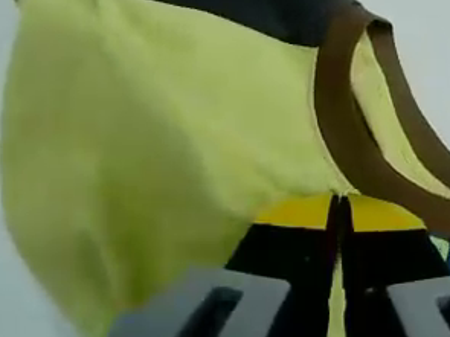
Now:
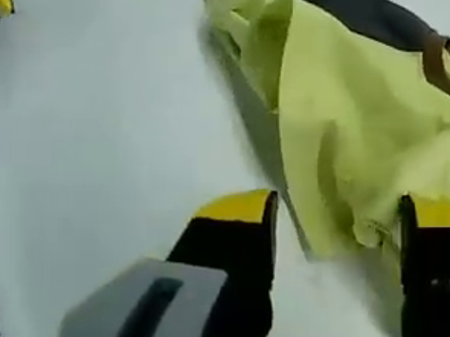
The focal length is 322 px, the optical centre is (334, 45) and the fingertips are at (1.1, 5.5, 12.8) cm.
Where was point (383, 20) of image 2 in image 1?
out of view
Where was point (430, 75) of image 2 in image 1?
[322, 99]
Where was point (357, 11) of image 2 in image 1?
out of view
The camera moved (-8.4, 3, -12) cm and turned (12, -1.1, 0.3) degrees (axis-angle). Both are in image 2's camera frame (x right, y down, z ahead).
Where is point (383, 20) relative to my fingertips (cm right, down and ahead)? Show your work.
Match in image 1: out of view, so can't triangulate
Depth by eye ≈ 31.2 cm
Right of the camera = (x - centre x) × depth / focal length = (383 - 334) × 31.2 / 322 = 4.7 cm
Down from the camera = (y - centre y) × depth / focal length = (20 - 45) × 31.2 / 322 = -2.4 cm
Offset = (right, down, depth) - fingertips = (4.7, -2.4, 31.2) - (1.1, 5.5, 12.8) = (3.6, -7.9, 18.4) cm
Between the fingers? no
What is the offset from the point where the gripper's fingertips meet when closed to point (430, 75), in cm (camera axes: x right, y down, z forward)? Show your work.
Match in image 1: (322, 99)
Lens distortion: small
With the camera's turn undone = (322, 99) rotated by (-12, 1.1, -0.3) degrees = (328, 172)
Disparity in x = 328 - 430 = -102 px
Pixels from centre = 328 - 334 = -6 px
Depth = (focal length × move right - pixels from centre × move ahead) / disparity = (322 × (-8.4) - (-6) × (-12)) / (-102) = (-2704.8 - 72) / (-102) = -2776.8 / (-102) = 27.2 cm
Right of the camera ≈ 8.4 cm
Down from the camera ≈ 2.6 cm
Offset = (right, down, depth) - fingertips = (8.4, 2.6, 27.2) - (1.1, 5.5, 12.8) = (7.3, -2.9, 14.4) cm
Between the fingers? no
